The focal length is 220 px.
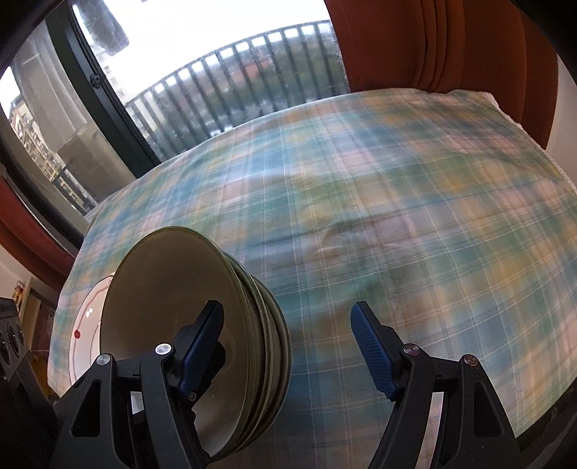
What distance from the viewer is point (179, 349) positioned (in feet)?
0.239

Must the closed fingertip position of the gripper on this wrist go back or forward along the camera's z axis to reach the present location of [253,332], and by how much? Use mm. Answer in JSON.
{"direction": "back", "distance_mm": 44}

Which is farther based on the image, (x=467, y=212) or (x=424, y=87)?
(x=424, y=87)

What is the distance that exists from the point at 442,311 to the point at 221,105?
68.7 cm

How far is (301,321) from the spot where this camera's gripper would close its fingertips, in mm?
52

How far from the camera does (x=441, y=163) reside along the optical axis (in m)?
0.224

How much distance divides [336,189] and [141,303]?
22.6 cm

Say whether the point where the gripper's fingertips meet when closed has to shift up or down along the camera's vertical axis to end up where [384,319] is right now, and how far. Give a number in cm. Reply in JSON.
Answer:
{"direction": "down", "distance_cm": 2.0}

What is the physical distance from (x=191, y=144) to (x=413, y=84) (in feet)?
2.187

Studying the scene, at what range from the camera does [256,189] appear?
28.5 centimetres

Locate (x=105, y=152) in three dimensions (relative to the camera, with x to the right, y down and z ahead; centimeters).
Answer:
(-192.8, -100.3, 162.1)

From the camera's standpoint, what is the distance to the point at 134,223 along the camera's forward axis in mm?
352

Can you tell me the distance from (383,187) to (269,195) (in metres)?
0.137

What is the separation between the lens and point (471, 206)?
7.07 inches

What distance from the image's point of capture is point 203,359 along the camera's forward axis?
0.264 feet

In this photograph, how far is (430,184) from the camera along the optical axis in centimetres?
21.2

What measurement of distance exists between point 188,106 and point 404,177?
0.623 m

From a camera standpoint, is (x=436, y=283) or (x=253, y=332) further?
(x=436, y=283)

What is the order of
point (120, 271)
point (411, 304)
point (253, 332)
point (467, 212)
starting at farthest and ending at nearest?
point (467, 212) > point (411, 304) > point (120, 271) > point (253, 332)

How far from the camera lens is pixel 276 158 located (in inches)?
12.54

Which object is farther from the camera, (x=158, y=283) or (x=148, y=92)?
(x=148, y=92)

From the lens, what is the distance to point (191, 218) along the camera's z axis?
0.973 feet

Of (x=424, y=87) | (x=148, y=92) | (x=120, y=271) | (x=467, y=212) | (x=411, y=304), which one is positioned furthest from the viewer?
(x=148, y=92)

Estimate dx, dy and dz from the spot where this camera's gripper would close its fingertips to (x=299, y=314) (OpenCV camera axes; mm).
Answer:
(9, 19, 49)

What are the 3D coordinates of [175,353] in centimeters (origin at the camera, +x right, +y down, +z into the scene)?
(-4.2, 4.0, 7.0)

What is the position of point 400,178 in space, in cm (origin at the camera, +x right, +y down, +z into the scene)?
(13.4, -8.1, 23.0)

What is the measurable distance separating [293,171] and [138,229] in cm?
28.7
